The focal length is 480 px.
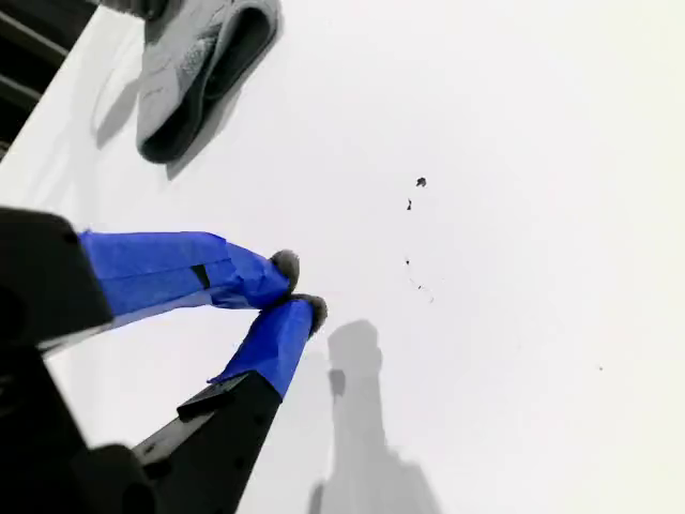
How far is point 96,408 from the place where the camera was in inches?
8.00

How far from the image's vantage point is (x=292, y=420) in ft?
0.456

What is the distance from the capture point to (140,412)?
0.182 meters

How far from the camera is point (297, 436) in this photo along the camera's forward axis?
13.6cm
